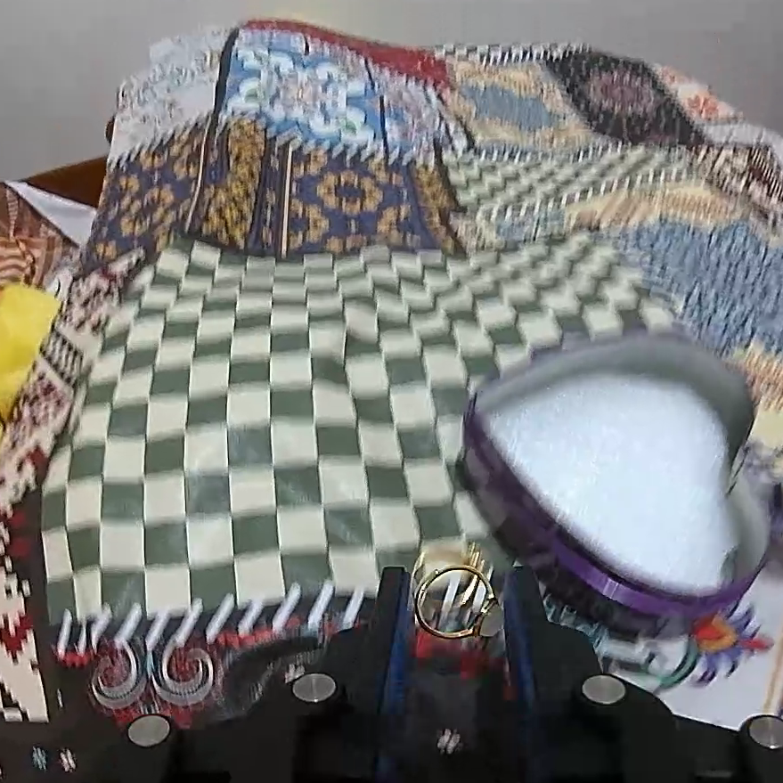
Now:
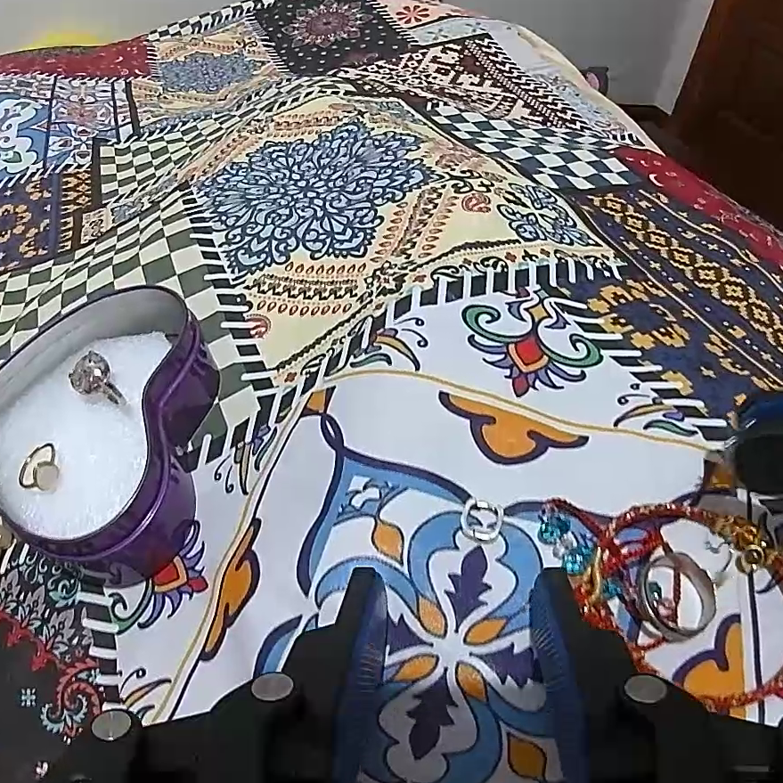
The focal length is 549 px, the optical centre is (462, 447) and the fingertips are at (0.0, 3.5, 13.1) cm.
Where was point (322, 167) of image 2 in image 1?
[738, 262]
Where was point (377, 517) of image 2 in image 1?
out of view
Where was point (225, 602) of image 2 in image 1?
out of view
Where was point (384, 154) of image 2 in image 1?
out of view
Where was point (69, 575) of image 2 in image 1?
[591, 620]
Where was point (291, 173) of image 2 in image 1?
[710, 259]
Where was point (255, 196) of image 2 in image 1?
[690, 272]
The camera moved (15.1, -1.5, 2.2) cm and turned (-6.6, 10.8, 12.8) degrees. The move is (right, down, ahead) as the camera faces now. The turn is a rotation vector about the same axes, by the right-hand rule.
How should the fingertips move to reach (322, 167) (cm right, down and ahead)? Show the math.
Same point in image 1: (738, 262)
Lens distortion: too large to triangulate
Depth ≈ 26.4 cm
Right of the camera ≈ -7.6 cm
Down from the camera ≈ -15.3 cm
From the fingertips = (right, down, depth) - fingertips = (-7.6, -15.3, 26.4) - (0.0, 3.5, 13.1) = (-7.6, -18.8, 13.3) cm
Would the fingertips close on that exact spot? no
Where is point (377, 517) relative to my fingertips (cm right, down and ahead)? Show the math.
Same point in image 1: out of view, so can't triangulate
Depth ≈ 13.5 cm
Right of the camera = (x - centre x) * depth / focal length = (377 - 462) * 13.5 / 549 = -2.1 cm
Down from the camera = (y - centre y) * depth / focal length = (517 - 447) * 13.5 / 549 = 1.7 cm
From the fingertips = (right, down, depth) - fingertips = (-2.1, 1.7, 13.5) - (0.0, 3.5, 13.1) = (-2.1, -1.8, 0.4) cm
Would the fingertips close on that exact spot? maybe
